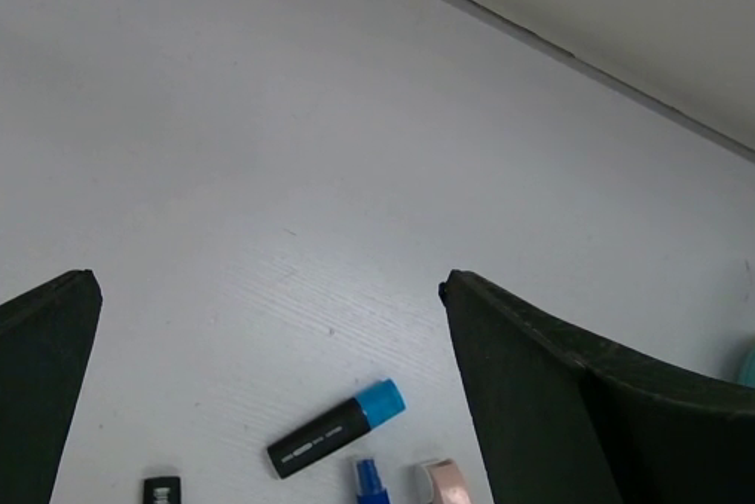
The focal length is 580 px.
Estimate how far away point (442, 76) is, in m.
0.53
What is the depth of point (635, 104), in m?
0.58
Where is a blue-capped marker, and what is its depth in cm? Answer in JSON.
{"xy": [354, 418], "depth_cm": 41.5}
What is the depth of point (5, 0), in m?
0.44
